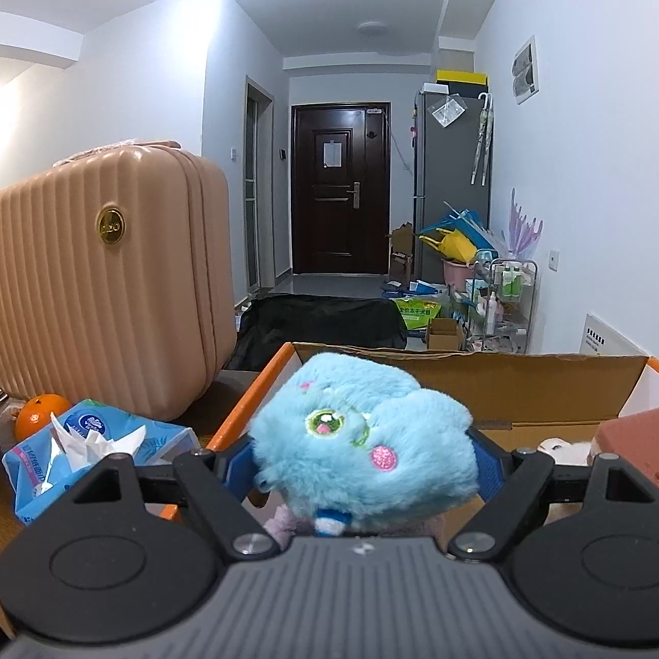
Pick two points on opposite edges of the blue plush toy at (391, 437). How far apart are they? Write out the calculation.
Actual size ≈ 7.3 cm
Opposite edges: (254, 455), (466, 428)
Size in pixels = √((466 − 254)² + (455 − 428)²) = 214 px
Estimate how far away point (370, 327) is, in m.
1.03
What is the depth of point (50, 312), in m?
0.24
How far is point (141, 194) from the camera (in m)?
0.21
